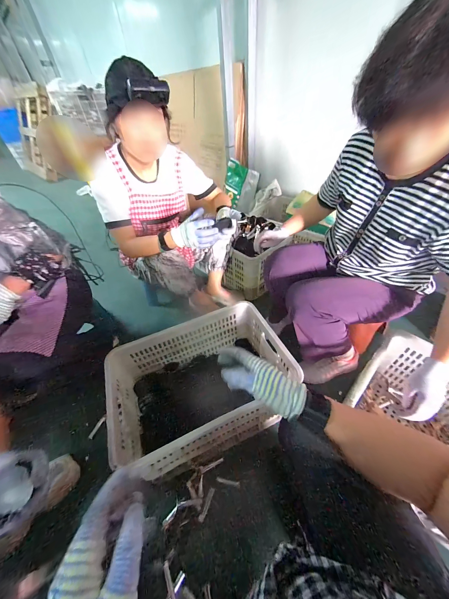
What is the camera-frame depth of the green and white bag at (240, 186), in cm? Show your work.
Edge pixels: (238, 162), (238, 211)
True size parallel to the image plane ≈ 32.1 cm
Size in pixels = 211 - 162 = 49 px
Focal length ≈ 220 px
Depth = focal length × true size / size in pixels = 220 × 32.1 / 49 = 144.1 cm
